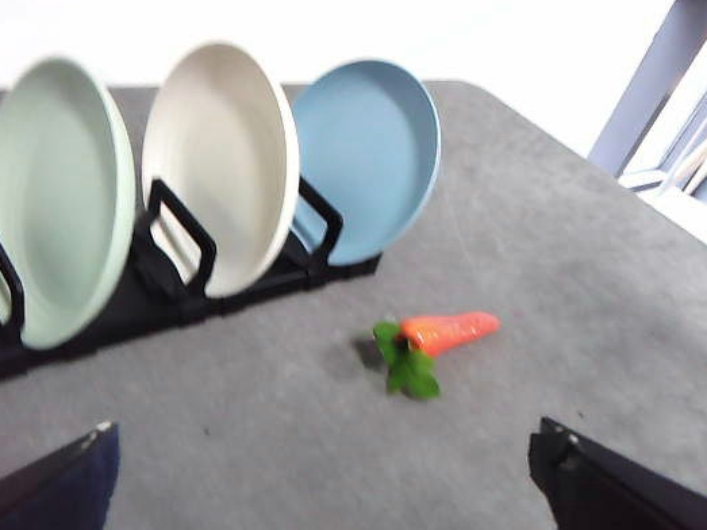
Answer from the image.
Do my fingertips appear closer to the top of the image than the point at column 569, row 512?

Yes.

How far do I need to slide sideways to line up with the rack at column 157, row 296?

About 14.8 cm left.

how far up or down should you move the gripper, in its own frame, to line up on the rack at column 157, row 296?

You'd move 9.8 cm down.

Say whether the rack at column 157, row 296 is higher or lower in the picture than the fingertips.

In the picture, the rack at column 157, row 296 appears higher than the fingertips.

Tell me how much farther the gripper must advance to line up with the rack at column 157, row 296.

38.9 cm along the approach axis.

